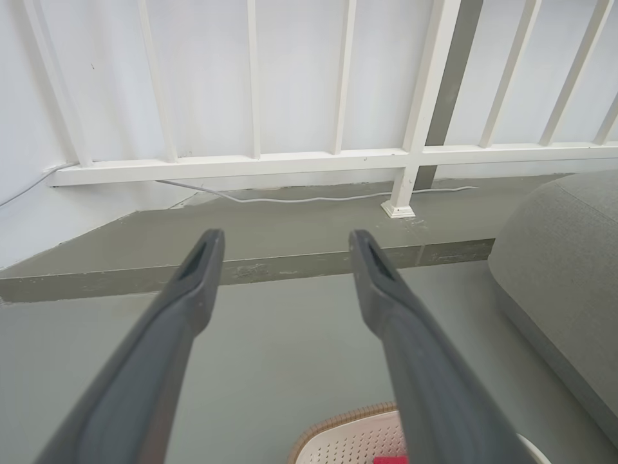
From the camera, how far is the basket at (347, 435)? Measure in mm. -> 417
